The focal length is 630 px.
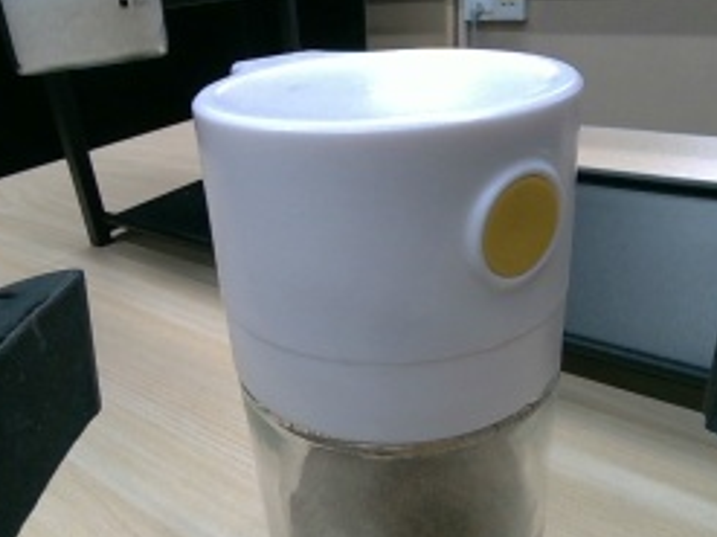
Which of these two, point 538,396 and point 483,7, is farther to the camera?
point 483,7

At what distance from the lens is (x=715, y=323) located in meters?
0.262

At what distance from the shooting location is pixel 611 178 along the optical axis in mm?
404

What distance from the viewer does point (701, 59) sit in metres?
1.444

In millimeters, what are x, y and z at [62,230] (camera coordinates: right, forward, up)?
(-210, 440, 27)

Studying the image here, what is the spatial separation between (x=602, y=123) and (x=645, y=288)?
1.486 metres

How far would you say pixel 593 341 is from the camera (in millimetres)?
259

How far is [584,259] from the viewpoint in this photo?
32.2 cm

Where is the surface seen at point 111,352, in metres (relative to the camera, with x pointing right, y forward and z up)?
(-0.117, 0.296, -0.040)

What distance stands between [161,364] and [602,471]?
0.612 ft

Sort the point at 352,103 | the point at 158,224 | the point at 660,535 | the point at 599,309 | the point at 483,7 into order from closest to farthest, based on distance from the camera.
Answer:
the point at 352,103
the point at 660,535
the point at 599,309
the point at 158,224
the point at 483,7

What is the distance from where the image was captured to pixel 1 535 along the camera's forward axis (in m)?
0.071

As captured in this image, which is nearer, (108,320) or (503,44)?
(108,320)

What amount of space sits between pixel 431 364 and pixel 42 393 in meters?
0.053

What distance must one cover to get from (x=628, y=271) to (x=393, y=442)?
240 mm

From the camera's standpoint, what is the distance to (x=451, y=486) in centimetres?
10.7

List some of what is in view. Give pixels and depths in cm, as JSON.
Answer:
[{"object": "white-capped shaker", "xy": [393, 259], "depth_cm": 8.6}]

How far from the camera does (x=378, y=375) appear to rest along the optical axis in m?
0.095
